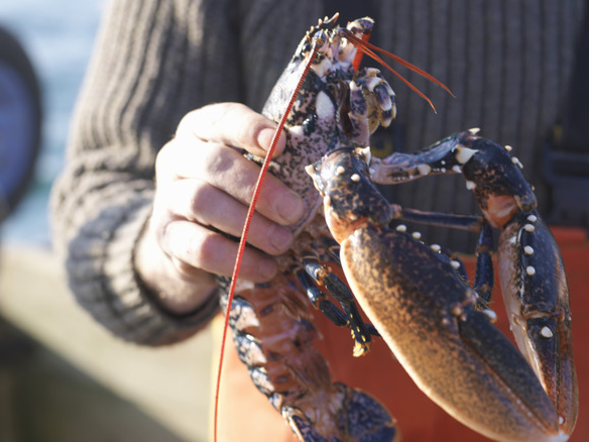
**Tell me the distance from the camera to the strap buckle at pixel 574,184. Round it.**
59 centimeters

